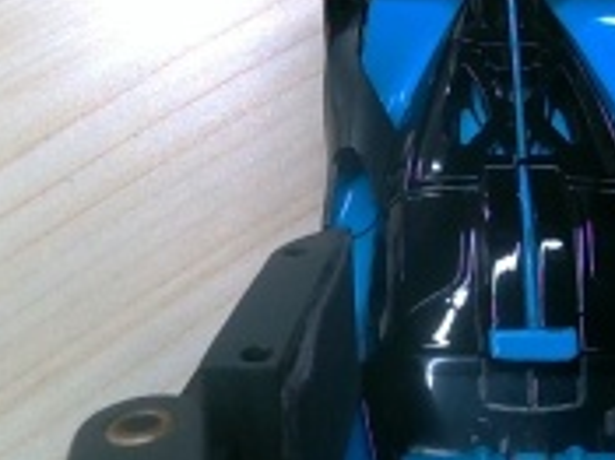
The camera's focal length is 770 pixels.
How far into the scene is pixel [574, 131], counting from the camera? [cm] 10.0 cm
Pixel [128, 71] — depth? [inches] 7.1 in
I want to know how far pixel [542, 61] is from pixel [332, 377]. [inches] 2.3 in
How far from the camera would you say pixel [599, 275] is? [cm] 8.8 cm
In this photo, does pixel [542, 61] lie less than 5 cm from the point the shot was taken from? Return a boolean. false
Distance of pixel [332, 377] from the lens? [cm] 8.2 cm
